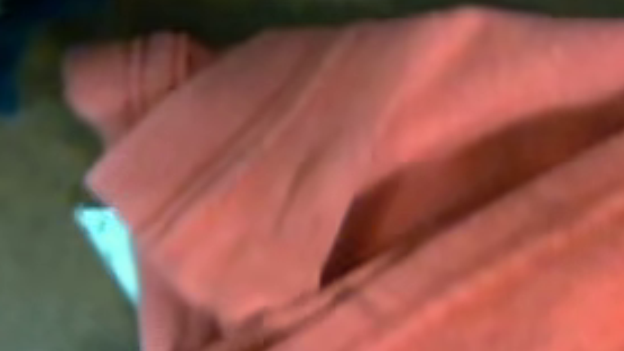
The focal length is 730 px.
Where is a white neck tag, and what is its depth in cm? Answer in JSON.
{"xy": [107, 246], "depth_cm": 17.8}
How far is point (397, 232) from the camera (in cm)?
17.2
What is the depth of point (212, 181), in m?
0.152
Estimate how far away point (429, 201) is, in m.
0.172
